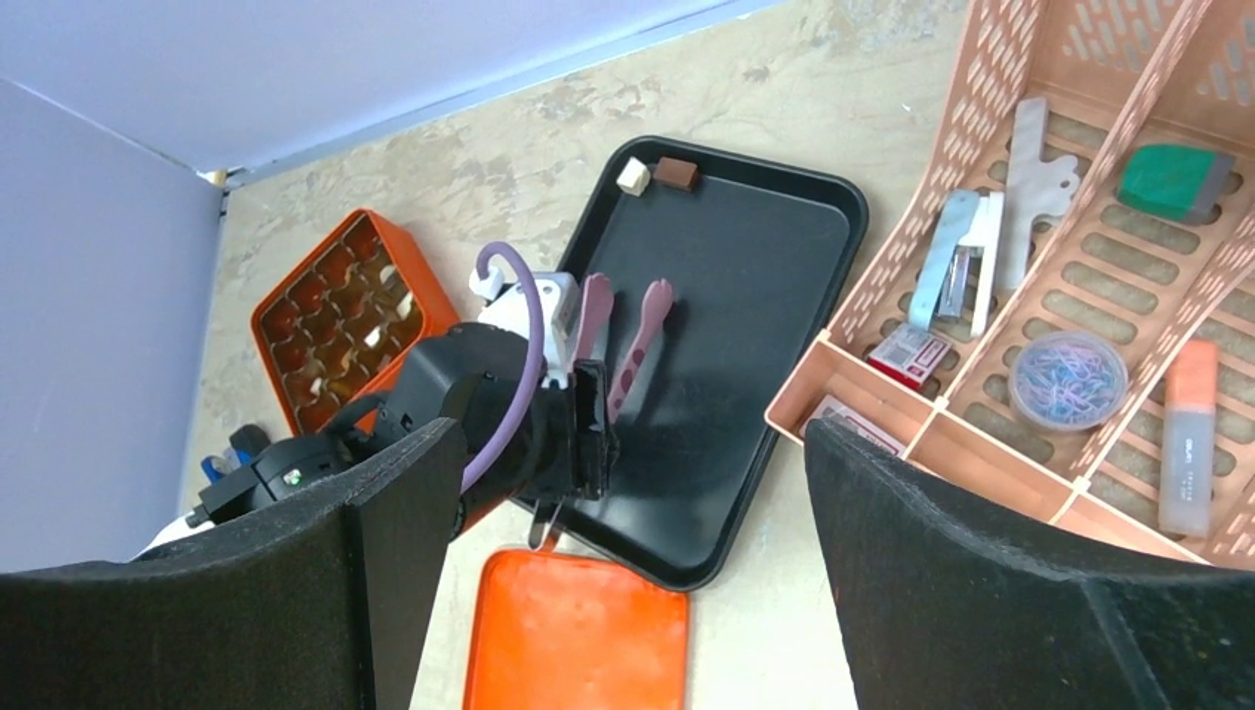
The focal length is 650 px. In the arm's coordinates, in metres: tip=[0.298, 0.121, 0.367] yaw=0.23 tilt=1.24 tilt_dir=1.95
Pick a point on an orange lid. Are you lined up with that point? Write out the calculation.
Orange lid: pixel (582, 629)
Where the gripper would land if it went straight down: (830, 525)
Offset right in the image ~ -0.199 m
Offset up in the image ~ -0.075 m
Image right, in the arm's axes = (cos(yaw), sin(yaw)) = (cos(0.23), sin(0.23)) = (0.974, 0.228)
Image up, in the arm's axes = (-sin(yaw), cos(yaw)) = (-0.228, 0.974)
Move = offset right * image right + offset up * image up = -0.199 * (0.974, 0.228) + (-0.075) * (-0.228, 0.974) = (-0.177, -0.118) m
Goal = tip + move = (0.298, 0.121) + (-0.177, -0.118) = (0.121, 0.003) m
Distance to move = sqrt((-0.177)**2 + (-0.118)**2) = 0.213 m
Lined up (within 0.02 m)? 0.213 >= 0.02, so no
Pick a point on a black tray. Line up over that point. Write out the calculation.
Black tray: pixel (751, 243)
Where the gripper would land if it went straight down: (830, 525)
Offset right in the image ~ -0.043 m
Offset up in the image ~ 0.231 m
Image right, in the arm's axes = (cos(yaw), sin(yaw)) = (cos(0.23), sin(0.23)) = (0.974, 0.228)
Image up, in the arm's axes = (-sin(yaw), cos(yaw)) = (-0.228, 0.974)
Move = offset right * image right + offset up * image up = -0.043 * (0.974, 0.228) + 0.231 * (-0.228, 0.974) = (-0.095, 0.215) m
Goal = tip + move = (0.298, 0.121) + (-0.095, 0.215) = (0.203, 0.336) m
Distance to move = sqrt((-0.095)**2 + 0.215**2) = 0.235 m
Lined up before moving (within 0.02 m)? 0.235 >= 0.02, so no
